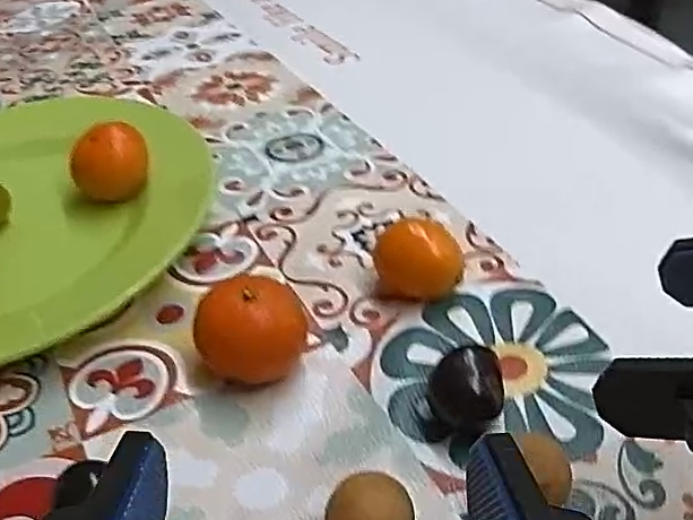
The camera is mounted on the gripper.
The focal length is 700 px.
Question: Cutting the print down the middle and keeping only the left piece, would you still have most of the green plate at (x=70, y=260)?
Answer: yes

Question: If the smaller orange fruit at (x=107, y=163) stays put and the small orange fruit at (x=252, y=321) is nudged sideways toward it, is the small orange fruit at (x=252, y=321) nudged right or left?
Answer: left

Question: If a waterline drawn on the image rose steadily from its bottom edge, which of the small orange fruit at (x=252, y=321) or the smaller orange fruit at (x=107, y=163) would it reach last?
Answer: the smaller orange fruit

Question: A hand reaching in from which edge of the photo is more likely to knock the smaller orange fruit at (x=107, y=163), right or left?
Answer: left

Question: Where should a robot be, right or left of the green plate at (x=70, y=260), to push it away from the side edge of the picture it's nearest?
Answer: left

